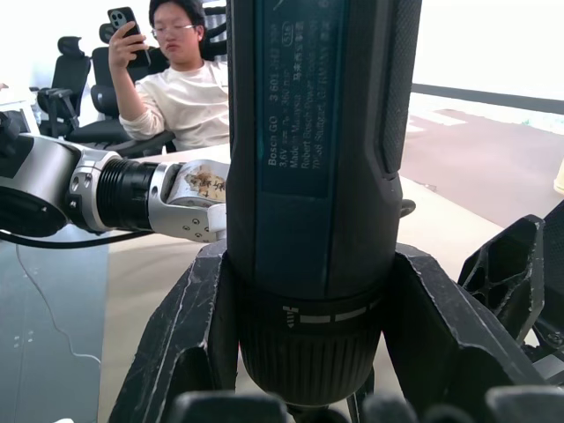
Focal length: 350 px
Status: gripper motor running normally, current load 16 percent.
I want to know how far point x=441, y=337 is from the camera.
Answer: 6.0 cm.
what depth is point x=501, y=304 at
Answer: 10.2 cm.
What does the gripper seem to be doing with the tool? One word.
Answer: Holding
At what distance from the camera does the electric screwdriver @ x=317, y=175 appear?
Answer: 6.2 cm.
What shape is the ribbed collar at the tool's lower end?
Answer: Round, like a cylinder
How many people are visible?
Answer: Just one
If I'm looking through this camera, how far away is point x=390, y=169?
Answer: 6.5 cm.
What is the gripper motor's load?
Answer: The gripper motor's load is 16 percent.
